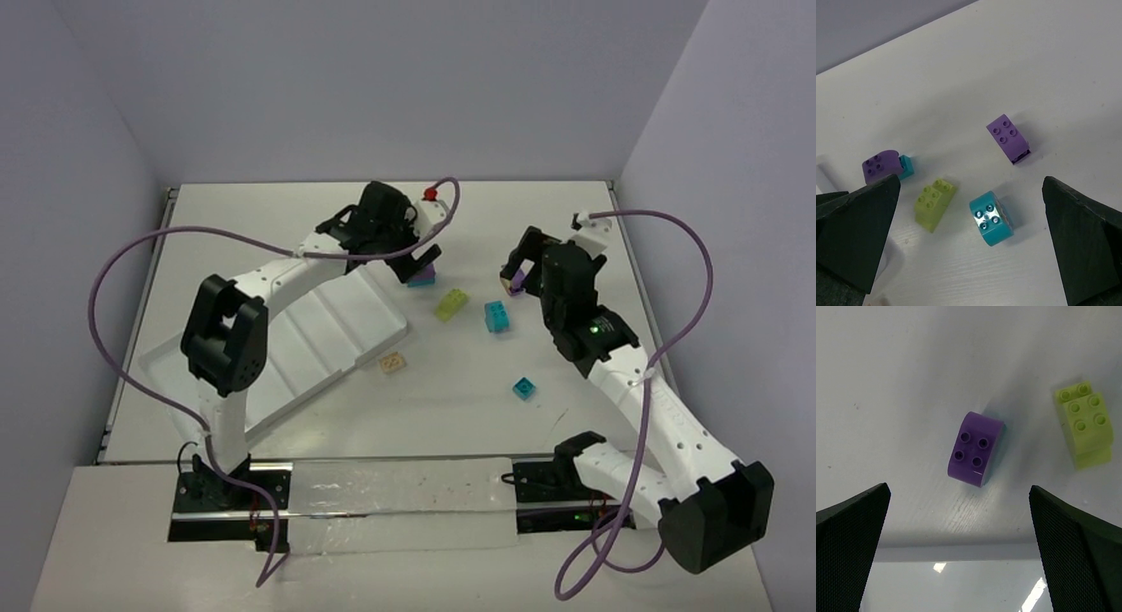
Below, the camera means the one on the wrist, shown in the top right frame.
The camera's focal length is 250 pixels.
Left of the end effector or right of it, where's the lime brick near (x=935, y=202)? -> Left.
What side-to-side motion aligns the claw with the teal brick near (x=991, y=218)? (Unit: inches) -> Right by 0.8 in.
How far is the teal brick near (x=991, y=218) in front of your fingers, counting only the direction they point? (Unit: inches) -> 2.0 in.
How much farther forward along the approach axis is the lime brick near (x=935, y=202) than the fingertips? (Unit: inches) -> 3.6 in.
